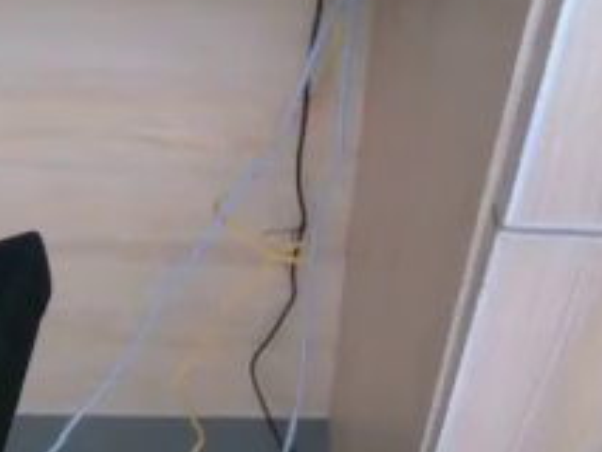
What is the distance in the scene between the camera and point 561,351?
38.3 centimetres

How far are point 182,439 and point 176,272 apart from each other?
0.817 ft

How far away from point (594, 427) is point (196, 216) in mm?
605

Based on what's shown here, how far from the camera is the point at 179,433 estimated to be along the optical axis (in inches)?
45.54

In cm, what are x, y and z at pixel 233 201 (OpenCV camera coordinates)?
(-6.6, -1.9, 95.0)

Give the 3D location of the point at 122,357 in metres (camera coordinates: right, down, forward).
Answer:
(-0.208, 0.159, 1.118)

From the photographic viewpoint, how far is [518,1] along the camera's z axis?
29.6cm

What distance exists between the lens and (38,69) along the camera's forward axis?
0.86 m

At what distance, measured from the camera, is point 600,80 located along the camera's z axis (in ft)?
0.97

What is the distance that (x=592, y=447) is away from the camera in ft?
1.41

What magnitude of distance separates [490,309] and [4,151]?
664 mm

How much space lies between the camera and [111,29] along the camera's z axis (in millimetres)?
832

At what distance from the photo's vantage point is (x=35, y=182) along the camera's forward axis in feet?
3.11

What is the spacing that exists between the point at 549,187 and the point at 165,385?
88.9cm

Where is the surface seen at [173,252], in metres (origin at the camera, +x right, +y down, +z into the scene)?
(-0.132, 0.033, 1.002)

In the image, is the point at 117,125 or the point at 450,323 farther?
the point at 117,125

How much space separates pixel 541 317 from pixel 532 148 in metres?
0.09

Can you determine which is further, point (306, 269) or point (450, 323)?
point (306, 269)

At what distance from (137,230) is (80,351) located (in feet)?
0.70

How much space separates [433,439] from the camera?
1.408 ft

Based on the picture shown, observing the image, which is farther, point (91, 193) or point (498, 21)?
point (91, 193)
